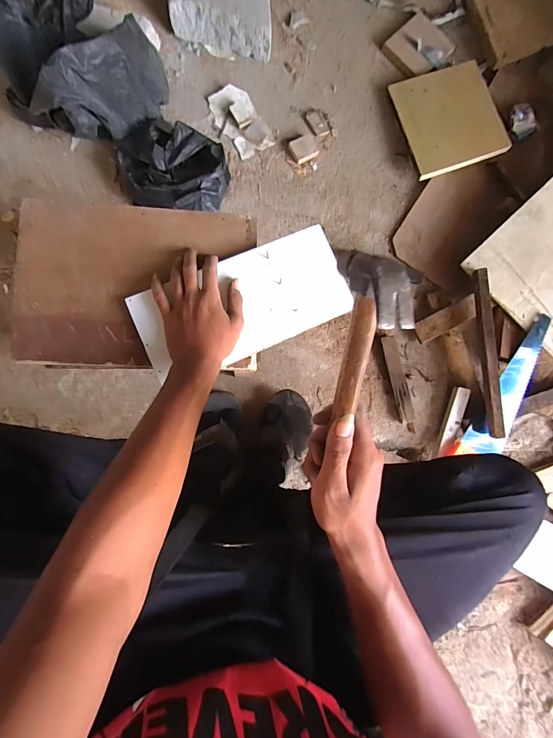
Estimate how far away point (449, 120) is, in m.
0.747
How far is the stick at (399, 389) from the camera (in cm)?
72.4
